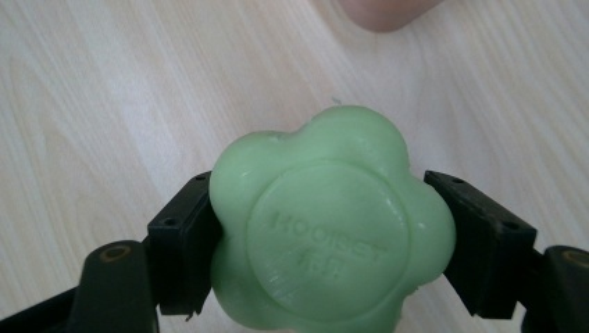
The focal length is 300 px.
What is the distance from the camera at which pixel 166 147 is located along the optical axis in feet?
0.494

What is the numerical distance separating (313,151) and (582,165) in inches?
6.24

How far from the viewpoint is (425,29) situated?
15.0 centimetres

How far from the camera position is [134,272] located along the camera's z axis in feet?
0.190

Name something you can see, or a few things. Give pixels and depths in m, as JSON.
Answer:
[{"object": "green flower-shaped soap", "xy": [331, 221], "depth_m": 0.066}]

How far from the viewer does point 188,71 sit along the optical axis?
6.01 inches

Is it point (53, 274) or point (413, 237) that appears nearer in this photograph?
point (413, 237)

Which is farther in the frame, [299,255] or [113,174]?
[113,174]

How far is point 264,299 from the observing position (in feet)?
0.235

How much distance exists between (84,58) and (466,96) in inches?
7.66

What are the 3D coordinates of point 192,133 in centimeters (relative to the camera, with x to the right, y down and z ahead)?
(-5.0, -1.7, 15.1)

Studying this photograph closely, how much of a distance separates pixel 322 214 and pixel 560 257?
4.9 centimetres

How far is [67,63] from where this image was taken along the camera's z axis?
154 mm

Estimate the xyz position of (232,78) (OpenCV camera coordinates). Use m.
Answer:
(-0.031, -0.045, 0.152)

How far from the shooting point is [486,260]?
0.223 feet

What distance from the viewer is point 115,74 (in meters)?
0.153
